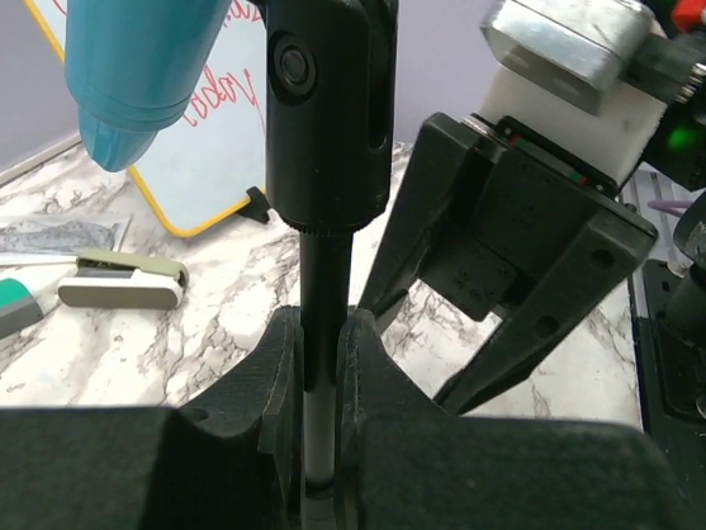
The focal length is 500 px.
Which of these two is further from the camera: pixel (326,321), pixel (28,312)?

pixel (28,312)

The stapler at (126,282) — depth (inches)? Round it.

17 inches

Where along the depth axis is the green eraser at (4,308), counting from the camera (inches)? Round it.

16 inches

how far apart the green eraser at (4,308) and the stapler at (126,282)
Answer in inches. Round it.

4 inches

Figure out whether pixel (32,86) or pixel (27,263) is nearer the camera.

pixel (27,263)

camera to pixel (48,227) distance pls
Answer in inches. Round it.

20 inches

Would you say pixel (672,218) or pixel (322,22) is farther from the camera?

pixel (672,218)

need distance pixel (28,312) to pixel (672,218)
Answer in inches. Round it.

27 inches

